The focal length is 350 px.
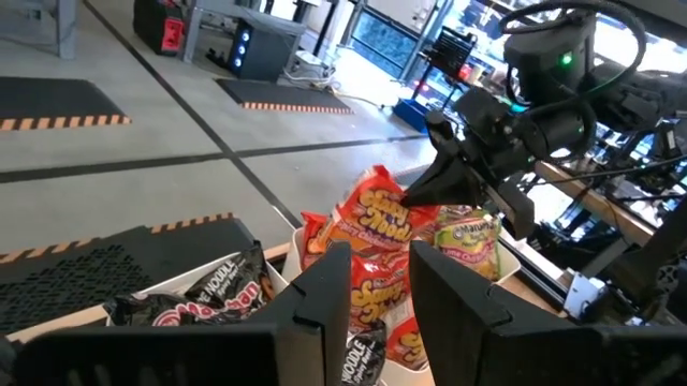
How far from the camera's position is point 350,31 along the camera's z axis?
4758 mm

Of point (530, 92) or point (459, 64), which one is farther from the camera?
point (459, 64)

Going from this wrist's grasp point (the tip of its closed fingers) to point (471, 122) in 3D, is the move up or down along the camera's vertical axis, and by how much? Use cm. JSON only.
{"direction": "up", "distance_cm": 9.0}

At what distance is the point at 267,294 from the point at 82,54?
298.8 centimetres

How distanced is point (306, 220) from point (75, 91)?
2.362 metres

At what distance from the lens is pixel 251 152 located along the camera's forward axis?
2.306 metres

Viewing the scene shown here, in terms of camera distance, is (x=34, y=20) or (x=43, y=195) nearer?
(x=43, y=195)

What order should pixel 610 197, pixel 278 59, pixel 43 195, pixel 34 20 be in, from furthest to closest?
pixel 278 59 → pixel 34 20 → pixel 610 197 → pixel 43 195

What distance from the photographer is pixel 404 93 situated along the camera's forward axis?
4624 mm

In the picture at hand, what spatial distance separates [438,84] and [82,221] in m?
3.986

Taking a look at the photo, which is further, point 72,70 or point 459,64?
point 459,64

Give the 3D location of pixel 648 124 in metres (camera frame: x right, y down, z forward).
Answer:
(0.311, -0.074, 0.354)

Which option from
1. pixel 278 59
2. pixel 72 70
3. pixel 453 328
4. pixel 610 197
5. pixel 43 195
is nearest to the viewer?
pixel 453 328

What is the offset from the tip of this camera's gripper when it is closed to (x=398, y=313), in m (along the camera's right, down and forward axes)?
(0.038, 0.090, 0.214)

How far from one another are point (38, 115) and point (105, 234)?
910 millimetres

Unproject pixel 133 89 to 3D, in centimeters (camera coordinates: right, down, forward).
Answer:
(-144.7, -72.6, 233.7)

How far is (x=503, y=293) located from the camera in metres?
0.070

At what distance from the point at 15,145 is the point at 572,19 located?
2.056 meters

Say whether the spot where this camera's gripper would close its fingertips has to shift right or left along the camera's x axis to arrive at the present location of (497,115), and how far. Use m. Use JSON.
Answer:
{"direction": "right", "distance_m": 0.128}

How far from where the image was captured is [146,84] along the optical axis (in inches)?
97.05

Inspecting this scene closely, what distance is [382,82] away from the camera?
4.750 metres

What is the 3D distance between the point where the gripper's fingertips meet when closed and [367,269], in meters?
0.254

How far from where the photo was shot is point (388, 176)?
1.212ft

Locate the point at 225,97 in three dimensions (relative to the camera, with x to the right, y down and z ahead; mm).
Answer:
(-993, -816, 2843)

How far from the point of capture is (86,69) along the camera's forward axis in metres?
2.294

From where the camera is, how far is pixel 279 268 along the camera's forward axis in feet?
1.424

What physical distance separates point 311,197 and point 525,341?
7.002 ft
